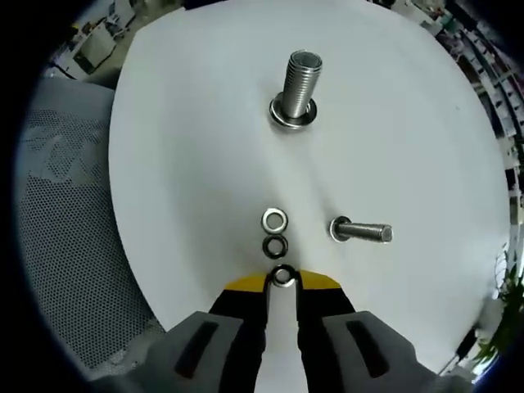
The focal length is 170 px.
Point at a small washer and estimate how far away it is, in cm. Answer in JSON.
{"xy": [273, 210], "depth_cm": 12.8}
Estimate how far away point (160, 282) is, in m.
0.117
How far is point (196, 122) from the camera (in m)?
0.134
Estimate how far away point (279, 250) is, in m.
0.127
